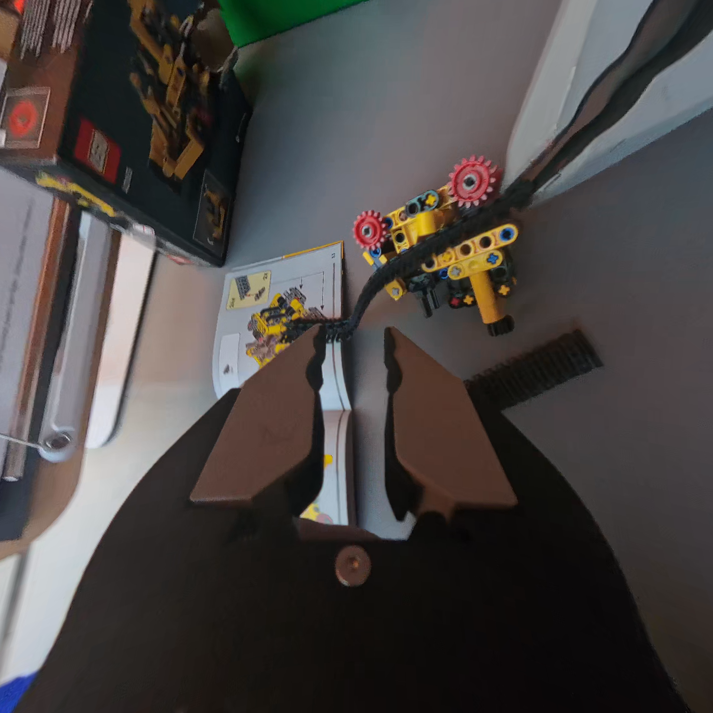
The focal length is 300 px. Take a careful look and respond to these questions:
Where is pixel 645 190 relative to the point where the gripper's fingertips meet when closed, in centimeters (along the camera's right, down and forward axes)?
(14.7, -7.0, 0.0)

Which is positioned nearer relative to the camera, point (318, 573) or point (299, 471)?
point (318, 573)

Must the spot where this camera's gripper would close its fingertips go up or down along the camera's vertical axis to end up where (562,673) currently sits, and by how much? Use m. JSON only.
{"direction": "down", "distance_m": 0.057}

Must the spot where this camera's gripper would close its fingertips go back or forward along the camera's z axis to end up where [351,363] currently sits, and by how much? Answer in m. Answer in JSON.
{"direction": "forward", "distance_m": 0.047}

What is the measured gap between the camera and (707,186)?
14.4 cm

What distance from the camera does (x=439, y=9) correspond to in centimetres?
20.5

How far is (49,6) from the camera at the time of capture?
141 millimetres

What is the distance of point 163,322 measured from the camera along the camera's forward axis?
10.52 inches

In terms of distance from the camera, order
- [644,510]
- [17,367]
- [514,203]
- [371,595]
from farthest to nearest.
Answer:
[17,367]
[644,510]
[514,203]
[371,595]

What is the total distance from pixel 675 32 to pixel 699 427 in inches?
5.89

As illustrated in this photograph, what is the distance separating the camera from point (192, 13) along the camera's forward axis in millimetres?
182

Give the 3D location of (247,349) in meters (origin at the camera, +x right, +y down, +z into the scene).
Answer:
(-0.077, -0.005, 0.209)

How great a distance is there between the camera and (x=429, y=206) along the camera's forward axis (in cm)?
12.6

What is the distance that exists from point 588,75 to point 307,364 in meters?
0.12

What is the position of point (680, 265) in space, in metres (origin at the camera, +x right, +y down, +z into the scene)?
(0.156, -0.044, 0.144)

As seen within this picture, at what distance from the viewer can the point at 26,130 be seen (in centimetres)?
13.6

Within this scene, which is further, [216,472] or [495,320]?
[495,320]

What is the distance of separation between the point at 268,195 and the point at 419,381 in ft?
0.72

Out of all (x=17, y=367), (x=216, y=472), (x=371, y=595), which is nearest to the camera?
(x=371, y=595)

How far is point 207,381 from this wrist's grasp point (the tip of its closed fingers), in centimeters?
15.3

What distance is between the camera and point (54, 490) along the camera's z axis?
191mm

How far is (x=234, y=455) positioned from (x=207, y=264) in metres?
0.22

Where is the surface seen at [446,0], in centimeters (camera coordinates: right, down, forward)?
(6.2, -24.3, 20.4)

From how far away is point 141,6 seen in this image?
0.522ft

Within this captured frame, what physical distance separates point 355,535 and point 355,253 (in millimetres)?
175

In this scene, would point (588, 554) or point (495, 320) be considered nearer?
point (588, 554)

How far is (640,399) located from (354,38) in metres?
0.31
